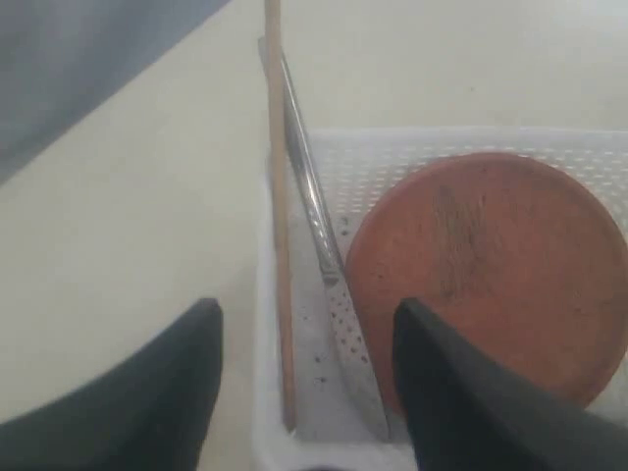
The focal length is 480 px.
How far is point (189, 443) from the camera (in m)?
0.09
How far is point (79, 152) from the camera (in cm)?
31.6
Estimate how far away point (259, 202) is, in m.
0.31
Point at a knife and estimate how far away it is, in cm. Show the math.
Location: (319, 236)
Edges: (284, 111), (376, 435)
Size in the image = √((376 − 284)² + (435 − 111)²) = 337 px
Real size ≈ 17.4 cm
Depth = focal length × real size ÷ size in the image = 480 × 17.4 ÷ 337 = 24.8 cm
